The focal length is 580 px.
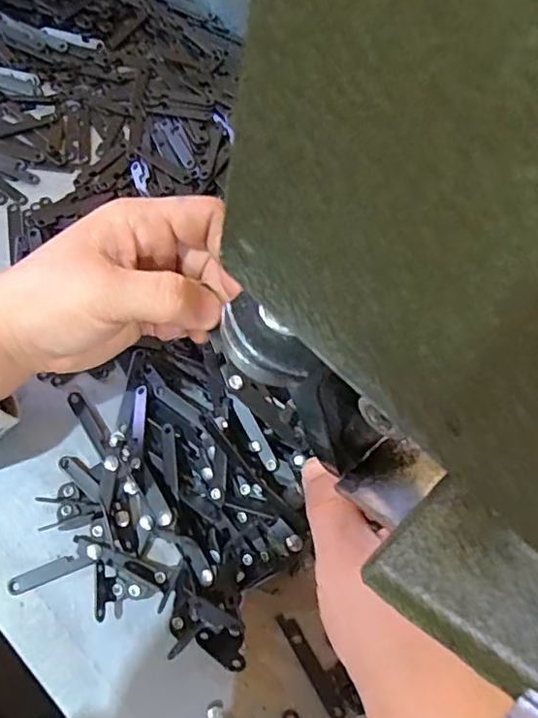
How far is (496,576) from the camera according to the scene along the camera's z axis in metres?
0.138

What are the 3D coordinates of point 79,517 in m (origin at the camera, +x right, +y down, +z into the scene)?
(-0.104, 0.086, 0.298)

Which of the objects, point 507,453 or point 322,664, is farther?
point 322,664

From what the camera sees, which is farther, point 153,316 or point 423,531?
point 153,316

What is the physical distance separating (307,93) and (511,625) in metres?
0.114

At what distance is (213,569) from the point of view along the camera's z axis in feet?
0.926

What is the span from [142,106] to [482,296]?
1.370ft

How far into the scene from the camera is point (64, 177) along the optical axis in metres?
0.393

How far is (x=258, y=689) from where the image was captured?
28.4 centimetres

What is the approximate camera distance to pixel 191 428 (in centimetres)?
32.2

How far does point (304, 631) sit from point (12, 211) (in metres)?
0.318

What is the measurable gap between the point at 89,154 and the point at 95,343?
21.2 centimetres

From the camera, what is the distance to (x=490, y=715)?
184 mm

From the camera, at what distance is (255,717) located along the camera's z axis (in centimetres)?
27.9

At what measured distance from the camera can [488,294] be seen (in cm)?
6.5

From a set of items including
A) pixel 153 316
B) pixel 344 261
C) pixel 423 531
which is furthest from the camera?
pixel 153 316

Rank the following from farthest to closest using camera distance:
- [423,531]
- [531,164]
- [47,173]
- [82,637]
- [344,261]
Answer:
[47,173], [82,637], [423,531], [344,261], [531,164]

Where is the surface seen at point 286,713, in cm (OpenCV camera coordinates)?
(0.6, 17.5, 28.2)

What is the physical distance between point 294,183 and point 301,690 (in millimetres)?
284

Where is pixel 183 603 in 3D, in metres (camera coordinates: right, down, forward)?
(-0.046, 0.127, 0.291)

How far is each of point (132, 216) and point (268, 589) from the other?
0.660ft

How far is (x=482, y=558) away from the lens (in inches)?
5.64
